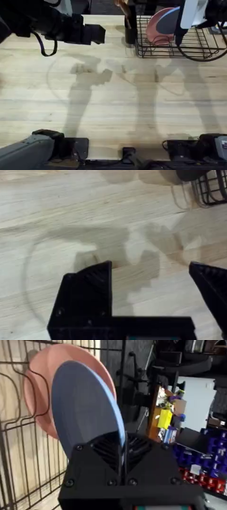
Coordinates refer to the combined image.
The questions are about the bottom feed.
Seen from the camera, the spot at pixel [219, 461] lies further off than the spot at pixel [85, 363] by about 12 feet.
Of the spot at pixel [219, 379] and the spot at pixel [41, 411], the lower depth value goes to the spot at pixel [41, 411].
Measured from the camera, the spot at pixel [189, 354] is 10 feet away.
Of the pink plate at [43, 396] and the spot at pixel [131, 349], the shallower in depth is the pink plate at [43, 396].
